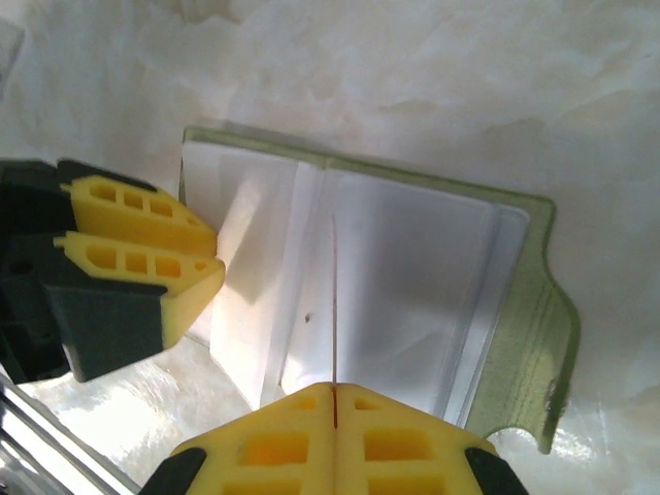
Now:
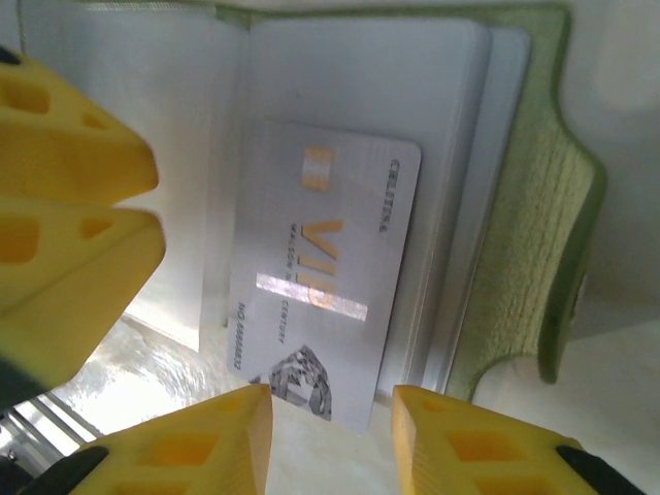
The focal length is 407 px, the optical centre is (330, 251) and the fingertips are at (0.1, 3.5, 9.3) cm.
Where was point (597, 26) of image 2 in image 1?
[572, 218]
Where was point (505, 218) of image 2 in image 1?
[508, 329]
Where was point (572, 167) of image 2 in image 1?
[555, 303]
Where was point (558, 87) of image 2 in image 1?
[547, 249]
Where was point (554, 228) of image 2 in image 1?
[541, 340]
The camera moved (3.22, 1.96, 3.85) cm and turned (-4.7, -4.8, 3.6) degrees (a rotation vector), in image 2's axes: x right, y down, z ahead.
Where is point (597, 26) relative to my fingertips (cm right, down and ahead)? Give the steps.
Match in image 1: (572, 218)
Lens distortion: small
Corrected for the turn = (572, 218) rotated by (4.7, 4.8, -3.6) degrees = (620, 164)
Shift in y = 164 − 26 = 138 px
Pixels from centre = 164 − 251 = -87 px
Depth = (focal length × move down − pixels from centre × move ahead) ÷ shift = (407 × 1.96 − (-87) × 3.85) ÷ 138 = (797.72 − (-334.95)) ÷ 138 = 1132.67 ÷ 138 = 8.2 cm
Right of the camera = (x − centre x) × depth ÷ focal length = (597 − 330) × 8.2 ÷ 407 = 5.4 cm
Down from the camera = (y − centre y) × depth ÷ focal length = (26 − 251) × 8.2 ÷ 407 = -4.5 cm
From the fingertips = (right, down, depth) − fingertips = (5.4, -4.5, 8.2) − (0.1, 3.5, 9.3) = (5.3, -8.0, -1.1) cm
Would the fingertips close on that exact spot? no
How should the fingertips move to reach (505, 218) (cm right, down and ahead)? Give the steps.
Match in image 1: (508, 329)
Lens distortion: small
Corrected for the turn = (508, 329) rotated by (4.7, 4.8, -3.6) degrees = (552, 285)
Shift in y = 285 − 218 = 67 px
Pixels from centre = 285 − 251 = 34 px
Depth = (focal length × move down − pixels from centre × move ahead) ÷ shift = (407 × 1.96 − 34 × 3.85) ÷ 67 = (797.72 − 130.9) ÷ 67 = 666.82 ÷ 67 = 10.0 cm
Right of the camera = (x − centre x) × depth ÷ focal length = (505 − 330) × 10.0 ÷ 407 = 4.3 cm
Down from the camera = (y − centre y) × depth ÷ focal length = (218 − 251) × 10.0 ÷ 407 = -0.8 cm
From the fingertips = (right, down, depth) − fingertips = (4.3, -0.8, 10.0) − (0.1, 3.5, 9.3) = (4.2, -4.3, 0.7) cm
Would the fingertips close on that exact spot? no
